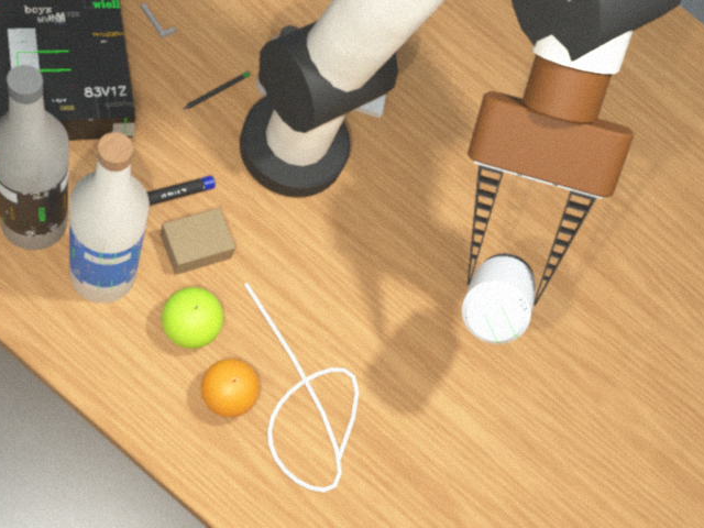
**Estimate the real-world distance between the box located at <197, 241> and the bottle located at <107, 224>.**
208mm.

**Estimate the real-world distance between the spot at <75, 254> and the spot at <100, 78>.**
254mm.

**Estimate the real-world distance between the spot at <31, 221> and the spot at <152, 20>.**
356mm.

**Estimate the real-world distance between the spot at <188, 264> and the spot at <171, 242>.**
32mm.

**How far is the box located at <197, 241> from me, looking through this camera?**
1122mm.

**Give me the range from the camera to the bottle located at <107, 224>.**
921mm.

